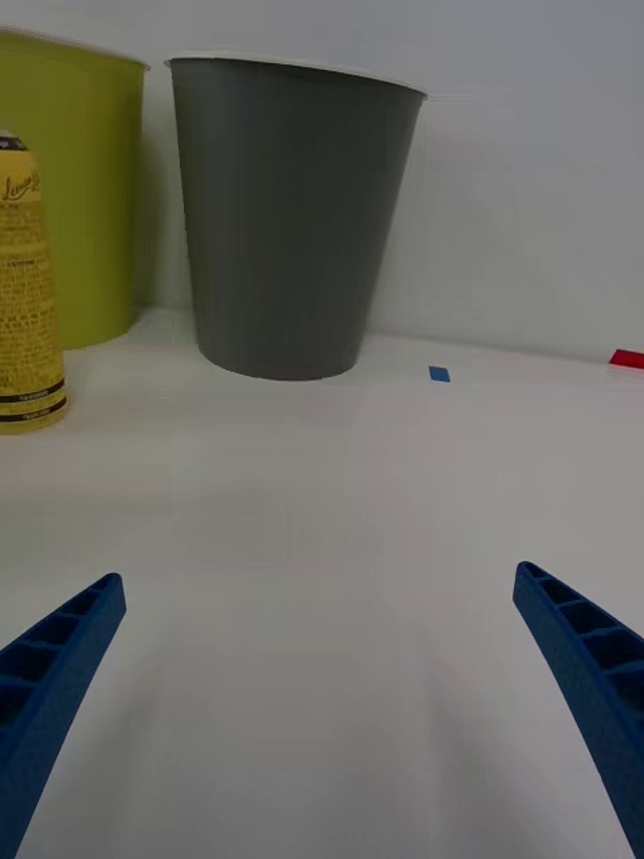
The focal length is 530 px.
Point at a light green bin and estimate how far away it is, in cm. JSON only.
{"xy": [74, 189], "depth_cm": 40.7}
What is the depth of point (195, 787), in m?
0.167
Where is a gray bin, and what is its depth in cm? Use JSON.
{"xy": [287, 222], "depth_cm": 38.9}
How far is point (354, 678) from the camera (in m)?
0.209
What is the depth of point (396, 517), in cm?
30.6
